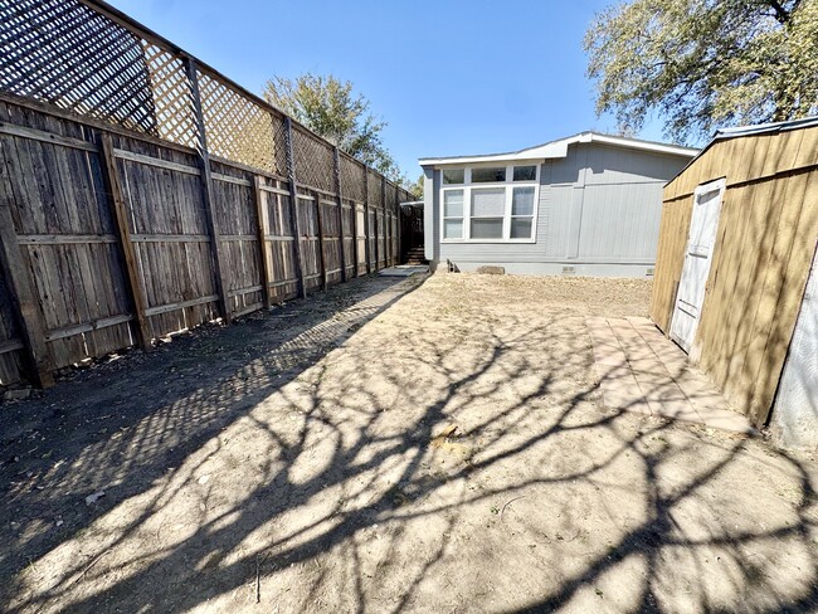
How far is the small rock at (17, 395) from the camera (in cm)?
274.4
